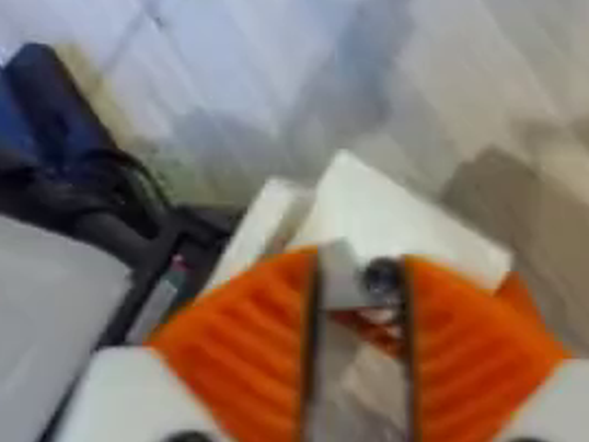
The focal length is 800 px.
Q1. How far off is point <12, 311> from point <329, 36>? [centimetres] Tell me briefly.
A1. Around 23.8 centimetres.

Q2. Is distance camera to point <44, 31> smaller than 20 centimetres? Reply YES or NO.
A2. NO

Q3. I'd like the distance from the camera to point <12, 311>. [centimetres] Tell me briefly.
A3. 18.9 centimetres or so.

